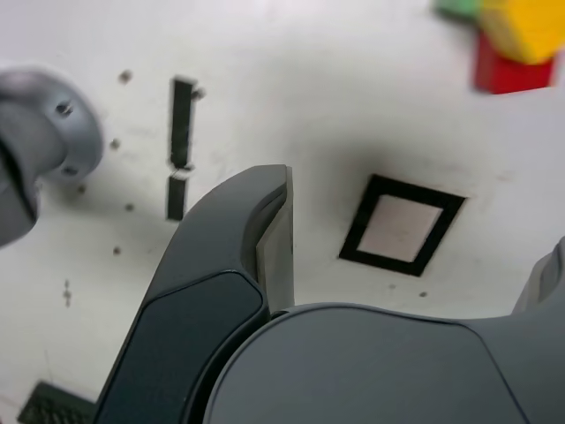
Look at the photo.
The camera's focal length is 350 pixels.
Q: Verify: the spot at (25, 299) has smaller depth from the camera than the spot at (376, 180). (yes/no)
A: no
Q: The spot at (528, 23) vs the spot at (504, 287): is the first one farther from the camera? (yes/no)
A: no
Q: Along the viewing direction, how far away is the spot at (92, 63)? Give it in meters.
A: 0.285 m
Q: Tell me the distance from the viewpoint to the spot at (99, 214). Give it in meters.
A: 0.368 m
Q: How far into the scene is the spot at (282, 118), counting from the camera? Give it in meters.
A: 0.300 m
